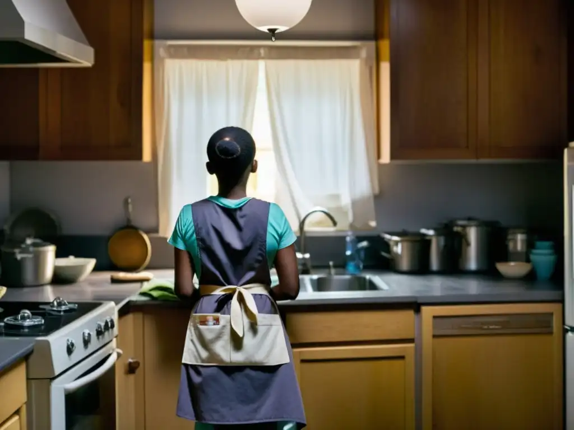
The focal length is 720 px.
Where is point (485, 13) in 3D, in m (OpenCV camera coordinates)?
(0.87, -0.89, 3.18)

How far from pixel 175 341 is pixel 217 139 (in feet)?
2.94

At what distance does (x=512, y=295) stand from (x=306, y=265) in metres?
0.93

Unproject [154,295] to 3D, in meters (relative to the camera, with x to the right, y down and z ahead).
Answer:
(-0.50, 0.31, 2.72)

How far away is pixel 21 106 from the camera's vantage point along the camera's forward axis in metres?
3.15

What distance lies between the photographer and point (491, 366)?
9.39ft

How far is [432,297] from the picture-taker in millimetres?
2797

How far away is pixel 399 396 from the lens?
282cm

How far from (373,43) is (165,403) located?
1.91 meters

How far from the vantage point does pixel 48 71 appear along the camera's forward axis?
3.15 m

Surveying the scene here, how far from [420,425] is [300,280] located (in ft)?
2.57

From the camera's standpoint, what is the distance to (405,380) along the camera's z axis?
281cm

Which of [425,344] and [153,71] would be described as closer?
[425,344]

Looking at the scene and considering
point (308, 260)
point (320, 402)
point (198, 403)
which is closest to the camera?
point (198, 403)

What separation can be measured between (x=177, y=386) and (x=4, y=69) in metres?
1.58

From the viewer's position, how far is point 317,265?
11.5 ft

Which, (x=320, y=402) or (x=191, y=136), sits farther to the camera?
(x=191, y=136)

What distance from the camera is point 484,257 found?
3.34 meters

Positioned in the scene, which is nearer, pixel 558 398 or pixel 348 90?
pixel 558 398

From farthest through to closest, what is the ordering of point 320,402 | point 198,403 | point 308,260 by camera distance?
point 308,260, point 320,402, point 198,403

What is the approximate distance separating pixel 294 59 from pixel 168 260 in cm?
115

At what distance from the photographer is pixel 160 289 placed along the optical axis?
109 inches

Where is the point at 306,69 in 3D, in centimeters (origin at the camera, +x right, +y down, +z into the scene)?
(9, -70, 347)
